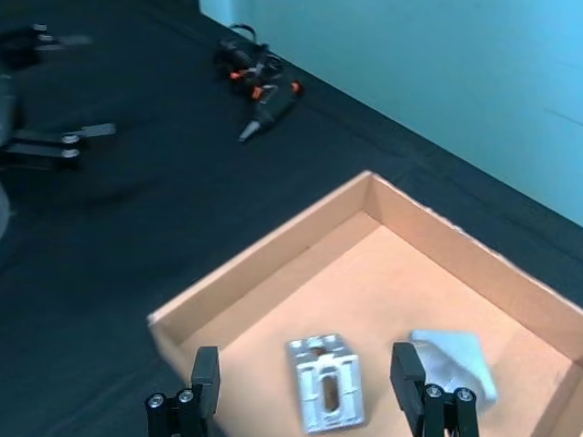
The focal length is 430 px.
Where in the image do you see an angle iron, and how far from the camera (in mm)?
(326, 384), 245 mm

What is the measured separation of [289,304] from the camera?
299 millimetres

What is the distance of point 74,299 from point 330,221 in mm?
193

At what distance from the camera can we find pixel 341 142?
1.421 feet

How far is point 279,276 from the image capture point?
314mm

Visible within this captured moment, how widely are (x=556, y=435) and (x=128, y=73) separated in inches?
19.88

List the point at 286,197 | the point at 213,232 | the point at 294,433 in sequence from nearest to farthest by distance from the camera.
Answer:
the point at 294,433 → the point at 213,232 → the point at 286,197

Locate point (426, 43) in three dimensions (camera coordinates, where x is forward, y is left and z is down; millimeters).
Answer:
(694, -218, -284)

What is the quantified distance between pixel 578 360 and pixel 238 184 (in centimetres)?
28.0

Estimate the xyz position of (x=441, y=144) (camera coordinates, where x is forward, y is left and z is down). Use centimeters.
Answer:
(76.9, -26.6, -13.2)

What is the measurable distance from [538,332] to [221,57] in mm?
392

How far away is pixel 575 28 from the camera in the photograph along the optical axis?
54.2 cm

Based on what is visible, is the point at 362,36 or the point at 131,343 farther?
the point at 362,36

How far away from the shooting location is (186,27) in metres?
0.577

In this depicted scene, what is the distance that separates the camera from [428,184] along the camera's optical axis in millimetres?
401

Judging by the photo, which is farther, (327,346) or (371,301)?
(371,301)

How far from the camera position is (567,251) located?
36.1 cm

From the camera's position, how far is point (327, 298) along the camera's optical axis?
306 millimetres
